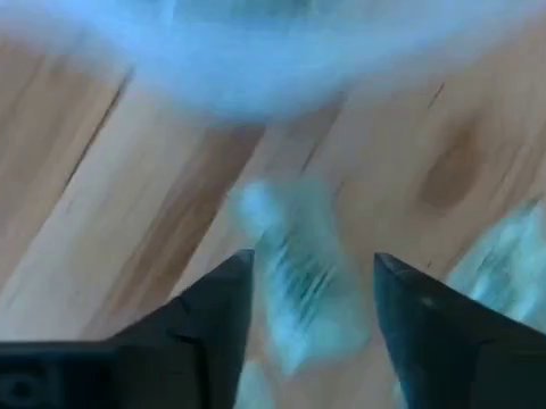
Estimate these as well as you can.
### How far would the fingers have to move in a straight line to touch the cup at (315, 57)? Use a full sentence.
The cup at (315, 57) lies roughly 2.8 inches from the fingertips.

